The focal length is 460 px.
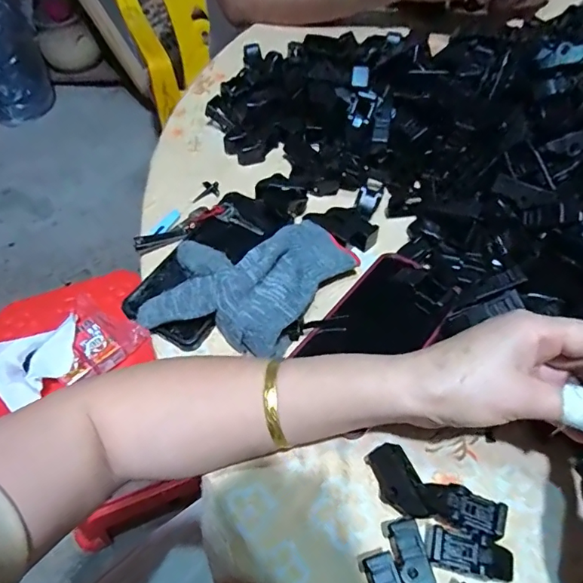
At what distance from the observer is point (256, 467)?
0.304m

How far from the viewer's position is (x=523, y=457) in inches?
12.26

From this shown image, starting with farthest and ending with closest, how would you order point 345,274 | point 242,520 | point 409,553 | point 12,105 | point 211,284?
point 12,105 > point 345,274 > point 211,284 > point 242,520 > point 409,553

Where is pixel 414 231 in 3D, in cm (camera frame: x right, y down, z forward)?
(10.9, -5.1, 42.8)

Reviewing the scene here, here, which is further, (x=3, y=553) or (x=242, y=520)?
(x=242, y=520)

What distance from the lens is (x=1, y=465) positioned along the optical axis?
0.770 ft

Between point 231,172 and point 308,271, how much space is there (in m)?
0.176

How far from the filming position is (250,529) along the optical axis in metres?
0.280

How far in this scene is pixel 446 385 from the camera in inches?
9.42

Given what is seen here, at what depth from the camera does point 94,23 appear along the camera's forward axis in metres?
2.301

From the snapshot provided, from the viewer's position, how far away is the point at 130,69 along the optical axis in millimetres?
2471

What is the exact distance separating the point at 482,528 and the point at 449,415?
8.8cm

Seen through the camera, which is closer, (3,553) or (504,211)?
(3,553)

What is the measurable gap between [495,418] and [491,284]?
14.0 cm

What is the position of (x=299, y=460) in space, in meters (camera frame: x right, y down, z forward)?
(0.006, 0.116, 0.306)

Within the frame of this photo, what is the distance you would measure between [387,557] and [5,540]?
0.663ft

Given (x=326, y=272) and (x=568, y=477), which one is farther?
(x=326, y=272)

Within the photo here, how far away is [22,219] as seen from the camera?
5.590 ft

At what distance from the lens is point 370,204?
1.472 feet

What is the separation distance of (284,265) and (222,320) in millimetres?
67

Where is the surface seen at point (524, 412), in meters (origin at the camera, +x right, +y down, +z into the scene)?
(0.119, 0.063, 0.238)

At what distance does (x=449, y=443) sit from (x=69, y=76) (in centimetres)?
254.8

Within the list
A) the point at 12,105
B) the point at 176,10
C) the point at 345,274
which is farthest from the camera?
the point at 12,105
